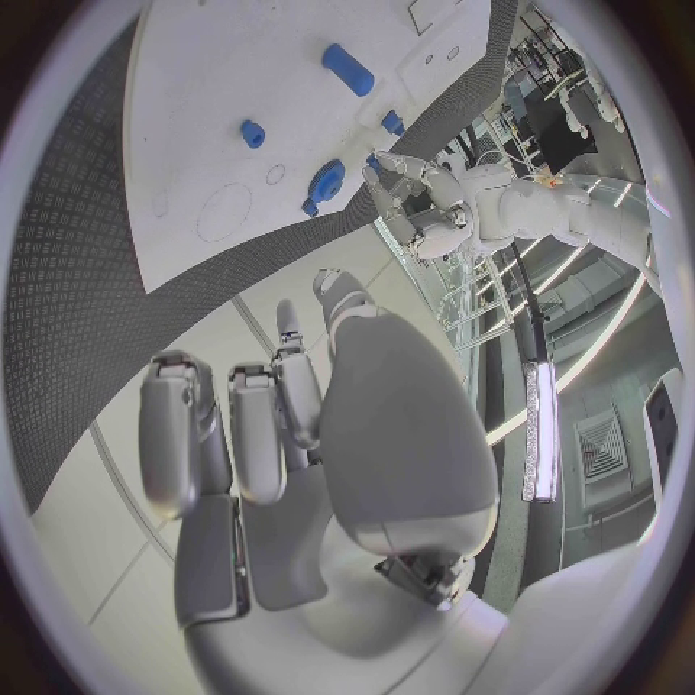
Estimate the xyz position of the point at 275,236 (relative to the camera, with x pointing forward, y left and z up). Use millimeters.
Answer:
(293, 107, 146)

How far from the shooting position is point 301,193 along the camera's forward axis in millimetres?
238

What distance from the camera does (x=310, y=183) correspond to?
23.2 centimetres

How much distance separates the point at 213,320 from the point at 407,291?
45.73 inches

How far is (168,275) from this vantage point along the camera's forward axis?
0.511 ft

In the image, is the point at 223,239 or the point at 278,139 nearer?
the point at 278,139

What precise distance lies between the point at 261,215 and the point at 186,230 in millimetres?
101

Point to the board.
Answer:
(277,65)

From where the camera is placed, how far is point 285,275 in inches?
44.13

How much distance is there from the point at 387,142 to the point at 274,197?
0.22m

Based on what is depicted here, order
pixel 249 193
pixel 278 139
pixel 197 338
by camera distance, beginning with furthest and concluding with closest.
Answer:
1. pixel 197 338
2. pixel 249 193
3. pixel 278 139

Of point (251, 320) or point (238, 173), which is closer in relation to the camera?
point (238, 173)

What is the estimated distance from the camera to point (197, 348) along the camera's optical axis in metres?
0.86

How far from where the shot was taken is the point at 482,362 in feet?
7.74

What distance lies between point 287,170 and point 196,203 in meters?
0.10

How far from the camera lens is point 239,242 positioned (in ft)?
0.73

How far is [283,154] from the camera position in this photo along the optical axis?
15.4cm

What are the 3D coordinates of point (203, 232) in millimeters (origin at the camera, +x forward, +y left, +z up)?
(157, 140, 94)
